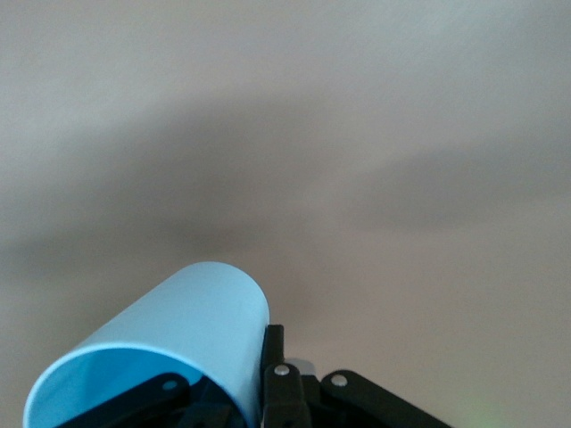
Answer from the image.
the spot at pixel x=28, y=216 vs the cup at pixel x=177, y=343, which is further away The spot at pixel x=28, y=216 lies farther out.
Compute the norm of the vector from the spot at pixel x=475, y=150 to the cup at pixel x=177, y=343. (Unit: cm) I get 29.7 cm.
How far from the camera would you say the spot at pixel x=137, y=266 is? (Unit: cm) Estimated at 37.0 cm.
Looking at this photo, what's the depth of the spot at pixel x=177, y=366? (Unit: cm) 17.0 cm or so.
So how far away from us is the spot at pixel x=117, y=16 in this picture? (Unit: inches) Roughly 11.1 in from the viewpoint.
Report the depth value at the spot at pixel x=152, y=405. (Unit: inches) I'd estimate 3.9 in.
